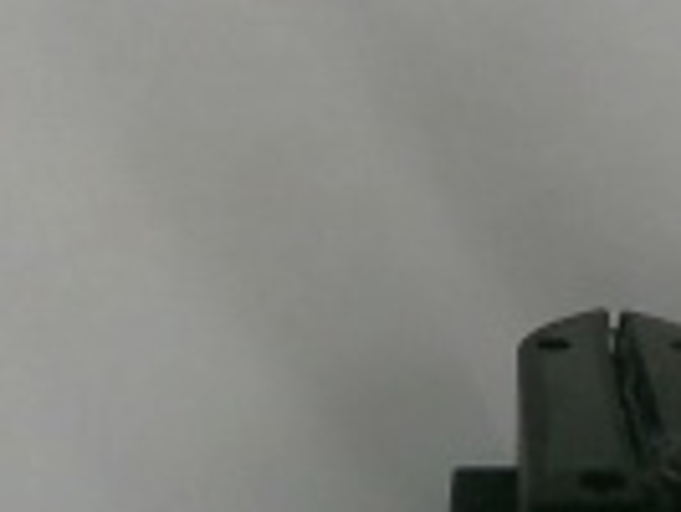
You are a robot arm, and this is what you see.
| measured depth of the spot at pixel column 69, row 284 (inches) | 5.0 |
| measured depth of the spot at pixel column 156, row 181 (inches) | 5.2 |
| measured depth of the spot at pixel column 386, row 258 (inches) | 5.0 |
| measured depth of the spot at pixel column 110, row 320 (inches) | 4.9 |
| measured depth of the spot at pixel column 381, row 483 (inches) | 4.7 |
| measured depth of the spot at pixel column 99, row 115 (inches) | 5.3 |
